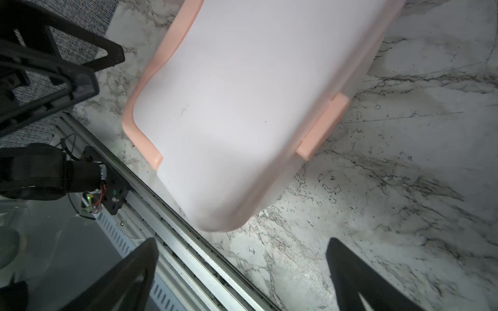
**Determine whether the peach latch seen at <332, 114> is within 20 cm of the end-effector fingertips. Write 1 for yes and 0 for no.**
1

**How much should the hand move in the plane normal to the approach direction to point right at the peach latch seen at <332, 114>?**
5.3 cm right / 6.0 cm up

